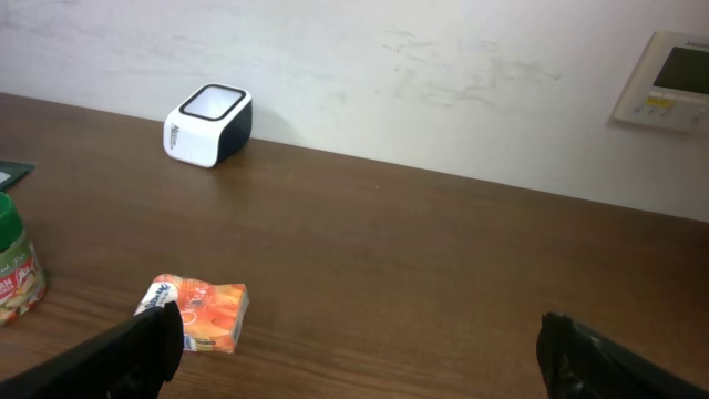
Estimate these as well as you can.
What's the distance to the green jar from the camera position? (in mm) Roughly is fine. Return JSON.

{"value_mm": 267}

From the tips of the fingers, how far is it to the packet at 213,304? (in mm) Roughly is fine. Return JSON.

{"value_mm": 215}

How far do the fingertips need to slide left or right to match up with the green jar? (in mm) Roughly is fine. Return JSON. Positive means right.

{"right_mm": -247}

